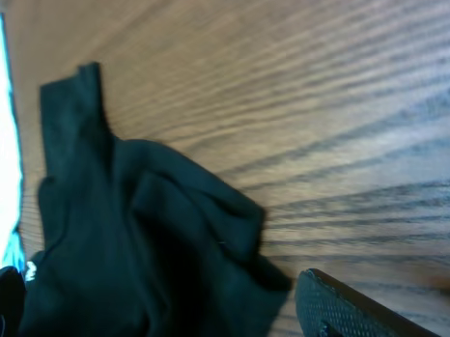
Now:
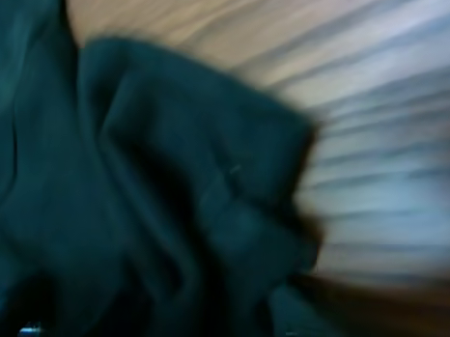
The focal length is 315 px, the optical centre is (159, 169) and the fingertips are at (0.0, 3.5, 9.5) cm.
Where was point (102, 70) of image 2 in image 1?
[129, 160]
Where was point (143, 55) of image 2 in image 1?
[158, 155]
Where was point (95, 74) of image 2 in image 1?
[125, 165]
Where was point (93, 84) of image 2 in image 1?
[123, 172]
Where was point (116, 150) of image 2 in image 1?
[136, 224]
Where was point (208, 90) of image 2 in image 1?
[198, 187]
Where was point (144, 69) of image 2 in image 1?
[159, 165]
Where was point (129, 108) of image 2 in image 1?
[148, 192]
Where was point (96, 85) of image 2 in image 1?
[125, 173]
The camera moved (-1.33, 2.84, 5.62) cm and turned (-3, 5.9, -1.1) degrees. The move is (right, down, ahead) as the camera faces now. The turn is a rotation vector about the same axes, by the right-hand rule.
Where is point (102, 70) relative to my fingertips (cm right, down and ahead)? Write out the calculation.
Match in image 1: (129, 160)
Lens distortion: small
Without the rotation = (129, 160) rotated by (3, -5.9, 1.1) degrees = (96, 142)
Shift in y = 142 − 70 = 72 px
Pixels from centre = 142 − 169 = -27 px
Depth = (focal length × move down − pixels from centre × move ahead) / shift = (315 × 2.84 − (-27) × 5.62) / 72 = (894.6 − (-151.74)) / 72 = 1046.34 / 72 = 14.5 cm
Right of the camera = (x − centre x) × depth / focal length = (102 − 159) × 14.5 / 315 = -2.6 cm
Down from the camera = (y − centre y) × depth / focal length = (70 − 169) × 14.5 / 315 = -4.6 cm
Offset = (right, down, depth) − fingertips = (-2.6, -4.6, 14.5) − (0.0, 3.5, 9.5) = (-2.6, -8.1, 5.0) cm
Between the fingers? no
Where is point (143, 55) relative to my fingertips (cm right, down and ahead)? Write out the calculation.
Match in image 1: (158, 155)
Lens distortion: small
Without the rotation = (158, 155) rotated by (3, -5.9, 1.1) degrees = (126, 138)
Shift in y = 138 − 55 = 83 px
Pixels from centre = 138 − 169 = -31 px
Depth = (focal length × move down − pixels from centre × move ahead) / shift = (315 × 2.84 − (-31) × 5.62) / 83 = (894.6 − (-174.22)) / 83 = 1068.82 / 83 = 12.9 cm
Right of the camera = (x − centre x) × depth / focal length = (143 − 159) × 12.9 / 315 = -0.7 cm
Down from the camera = (y − centre y) × depth / focal length = (55 − 169) × 12.9 / 315 = -4.7 cm
Offset = (right, down, depth) − fingertips = (-0.7, -4.7, 12.9) − (0.0, 3.5, 9.5) = (-0.7, -8.2, 3.4) cm
Between the fingers? no
